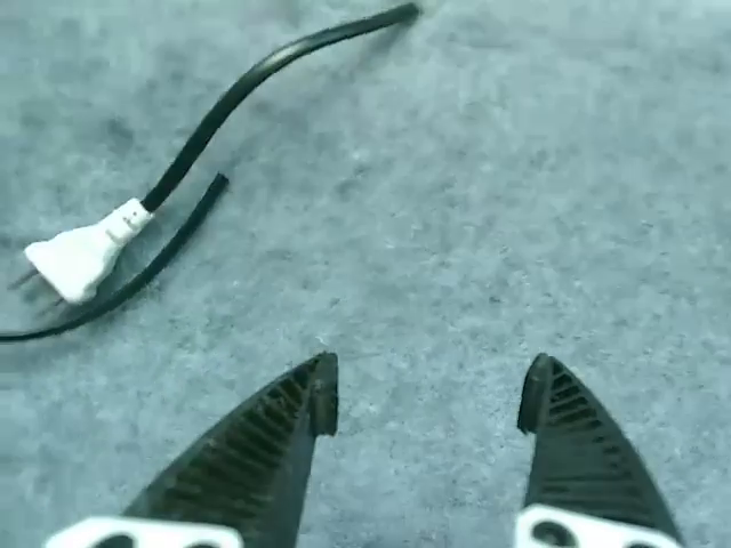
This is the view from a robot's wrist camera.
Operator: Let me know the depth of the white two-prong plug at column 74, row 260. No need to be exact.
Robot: roughly 6 in
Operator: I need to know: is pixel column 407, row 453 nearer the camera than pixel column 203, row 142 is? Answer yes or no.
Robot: no
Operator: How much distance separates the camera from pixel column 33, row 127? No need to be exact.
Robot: roughly 7 in
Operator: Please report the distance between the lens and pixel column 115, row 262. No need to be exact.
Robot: roughly 7 in
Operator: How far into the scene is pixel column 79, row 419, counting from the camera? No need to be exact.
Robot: roughly 7 in
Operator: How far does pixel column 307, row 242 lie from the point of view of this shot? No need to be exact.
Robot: roughly 7 in
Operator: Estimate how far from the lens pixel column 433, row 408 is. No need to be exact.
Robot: roughly 8 in
